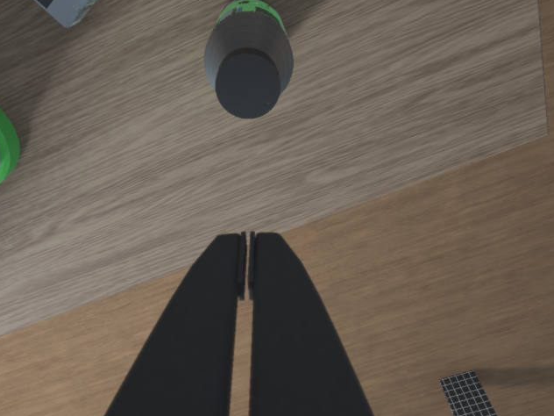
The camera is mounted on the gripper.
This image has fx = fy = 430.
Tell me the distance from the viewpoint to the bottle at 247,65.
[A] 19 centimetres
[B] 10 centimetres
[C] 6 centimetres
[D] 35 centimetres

[A]

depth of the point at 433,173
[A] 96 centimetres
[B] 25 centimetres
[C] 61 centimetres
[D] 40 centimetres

[D]

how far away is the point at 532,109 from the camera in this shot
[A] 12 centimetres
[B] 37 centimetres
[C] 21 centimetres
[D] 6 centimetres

[B]

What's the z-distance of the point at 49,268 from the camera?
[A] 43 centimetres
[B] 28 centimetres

[A]

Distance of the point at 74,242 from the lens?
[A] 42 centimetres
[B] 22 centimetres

[A]

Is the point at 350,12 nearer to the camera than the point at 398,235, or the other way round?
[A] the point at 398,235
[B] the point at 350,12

[B]

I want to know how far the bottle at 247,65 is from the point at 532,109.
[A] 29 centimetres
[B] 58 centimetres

[A]

